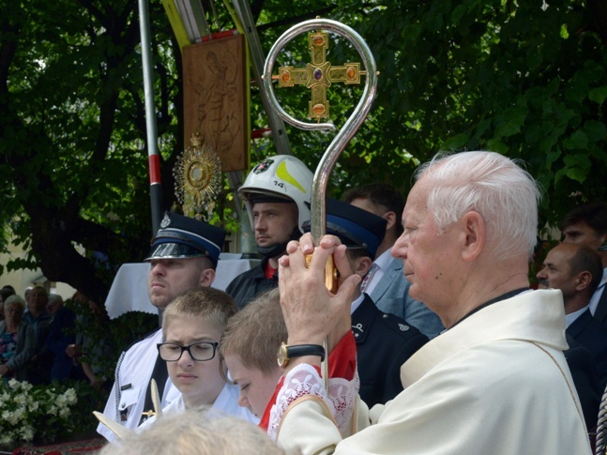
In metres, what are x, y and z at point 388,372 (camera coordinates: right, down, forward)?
(0.30, 0.50, 3.40)

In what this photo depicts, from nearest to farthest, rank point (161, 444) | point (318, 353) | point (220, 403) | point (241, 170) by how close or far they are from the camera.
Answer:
1. point (161, 444)
2. point (318, 353)
3. point (220, 403)
4. point (241, 170)

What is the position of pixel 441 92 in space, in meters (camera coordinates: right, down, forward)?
(0.97, -0.95, 6.88)

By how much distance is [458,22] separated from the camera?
5.95 metres

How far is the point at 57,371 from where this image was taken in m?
10.8

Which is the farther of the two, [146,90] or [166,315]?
[146,90]

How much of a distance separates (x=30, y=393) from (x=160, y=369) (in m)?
3.31

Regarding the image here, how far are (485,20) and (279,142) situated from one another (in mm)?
1804

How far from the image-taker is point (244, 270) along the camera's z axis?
5762 millimetres

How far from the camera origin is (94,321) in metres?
8.99

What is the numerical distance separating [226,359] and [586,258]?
2878 mm

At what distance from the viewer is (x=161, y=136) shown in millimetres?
10663

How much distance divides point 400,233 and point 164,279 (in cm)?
140

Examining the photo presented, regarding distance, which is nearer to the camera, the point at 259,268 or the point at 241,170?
the point at 259,268

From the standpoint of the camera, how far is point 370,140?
10024mm

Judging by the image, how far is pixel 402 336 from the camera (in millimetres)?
3553

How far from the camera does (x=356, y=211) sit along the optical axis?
4.05m

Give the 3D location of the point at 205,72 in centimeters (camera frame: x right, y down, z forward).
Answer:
(-68, -107, 682)

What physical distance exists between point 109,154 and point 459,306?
29.9 ft

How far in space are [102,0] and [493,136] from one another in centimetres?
580

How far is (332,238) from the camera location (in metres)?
2.43

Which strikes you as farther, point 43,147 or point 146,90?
point 43,147

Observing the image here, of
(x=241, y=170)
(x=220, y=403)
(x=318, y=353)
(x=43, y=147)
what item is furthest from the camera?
(x=43, y=147)
